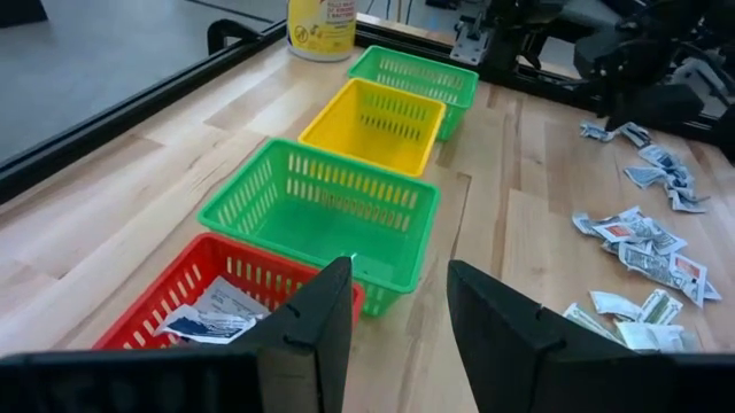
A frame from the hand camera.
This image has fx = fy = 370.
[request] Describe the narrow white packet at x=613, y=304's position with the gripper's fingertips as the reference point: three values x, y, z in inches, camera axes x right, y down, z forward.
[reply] (7.6, 2.4, 7.8)
